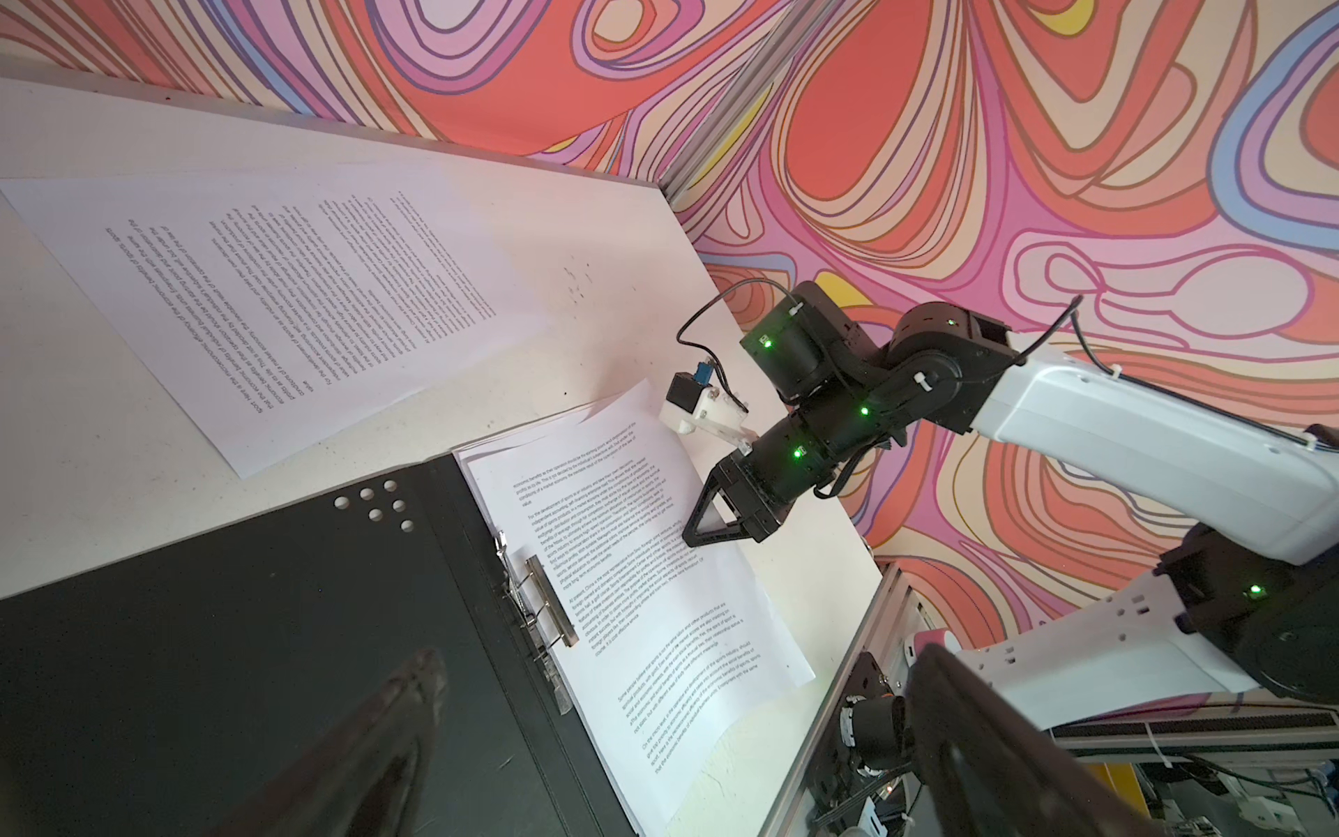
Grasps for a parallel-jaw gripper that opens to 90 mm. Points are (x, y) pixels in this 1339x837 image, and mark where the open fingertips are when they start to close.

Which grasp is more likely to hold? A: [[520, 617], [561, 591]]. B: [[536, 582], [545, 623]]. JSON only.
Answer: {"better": "A", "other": "too_narrow"}

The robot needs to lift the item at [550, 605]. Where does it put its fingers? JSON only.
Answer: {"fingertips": [[511, 557], [575, 655]]}

